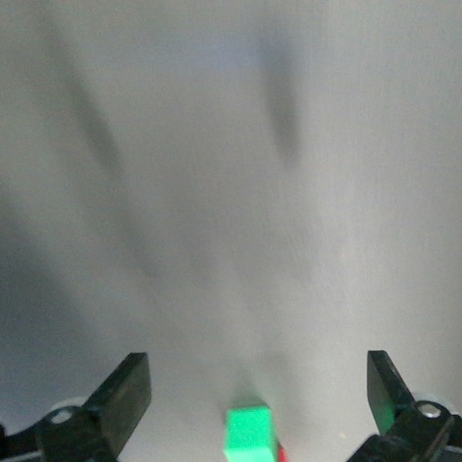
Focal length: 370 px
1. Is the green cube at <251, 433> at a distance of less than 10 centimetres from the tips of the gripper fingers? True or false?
false
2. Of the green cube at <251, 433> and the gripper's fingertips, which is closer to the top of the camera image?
the gripper's fingertips
